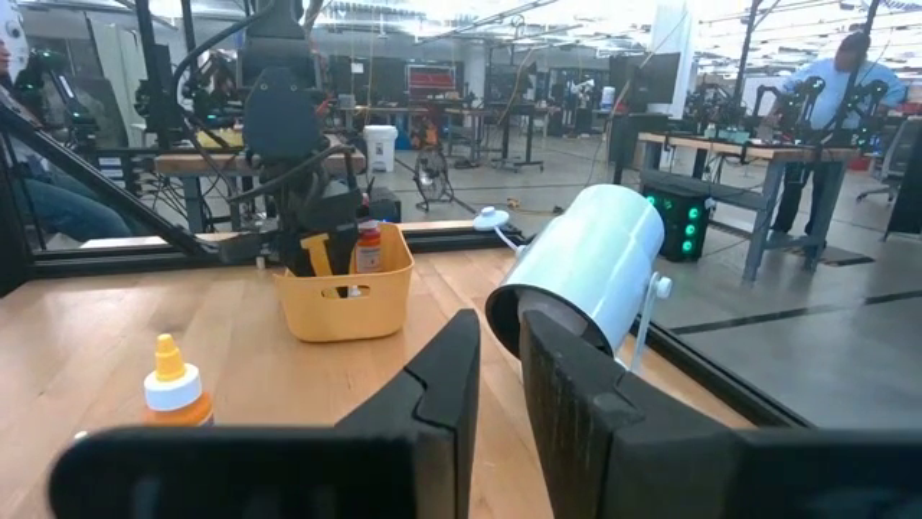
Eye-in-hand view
With x increasing rightward in the image, would sorting the list [the white lamp at (581, 278), the orange-capped bottle at (177, 398)] by ascending x leave it unchanged?
=> no
With a dark bar growing down from the image's top, would the white lamp at (581, 278) stay uncovered longer than the orange-capped bottle at (177, 398)?
=> no
Scanning this photo from top to bottom, which do you reach first, the orange-capped bottle at (177, 398) or the white lamp at (581, 278)?
=> the white lamp
A tight bounding box around the orange-capped bottle at (177, 398) must grow to also include the white lamp at (581, 278). Which side edge has to be pushed outward, the right or left one?
=> right
